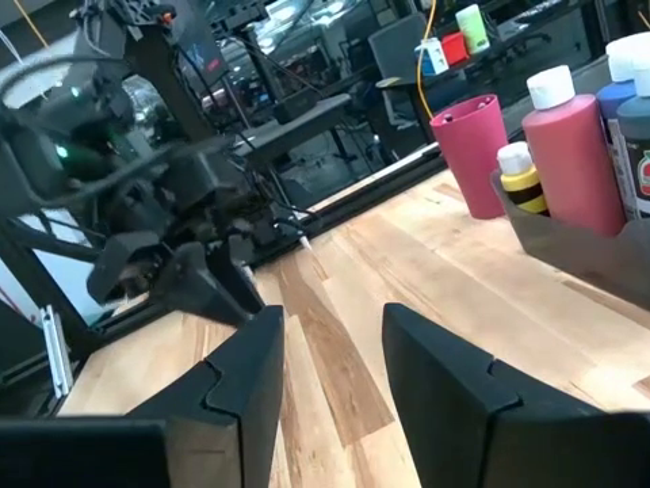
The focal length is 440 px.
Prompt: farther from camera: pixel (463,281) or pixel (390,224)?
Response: pixel (390,224)

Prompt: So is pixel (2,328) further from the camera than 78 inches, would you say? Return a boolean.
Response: true

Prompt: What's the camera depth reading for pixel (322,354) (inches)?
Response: 17.5

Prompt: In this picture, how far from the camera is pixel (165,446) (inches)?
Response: 1.3

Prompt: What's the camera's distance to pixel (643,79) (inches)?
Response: 10.6

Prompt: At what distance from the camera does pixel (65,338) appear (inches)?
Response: 28.3

